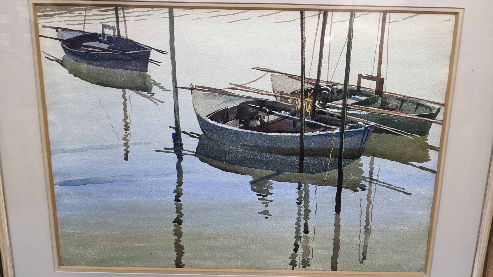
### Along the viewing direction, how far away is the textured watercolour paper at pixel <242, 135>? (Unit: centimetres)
40.4

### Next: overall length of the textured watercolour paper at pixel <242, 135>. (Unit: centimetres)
51.0

